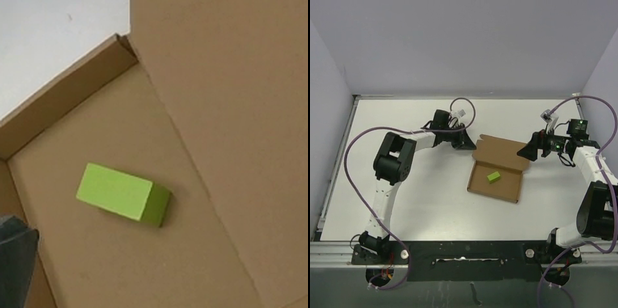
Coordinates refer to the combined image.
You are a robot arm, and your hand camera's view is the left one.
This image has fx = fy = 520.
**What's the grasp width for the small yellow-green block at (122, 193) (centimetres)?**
The small yellow-green block at (122, 193): about 2.5 cm.

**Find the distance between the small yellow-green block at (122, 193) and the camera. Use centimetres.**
Depth: 30.6 cm.

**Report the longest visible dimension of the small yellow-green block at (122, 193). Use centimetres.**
About 5.6 cm.

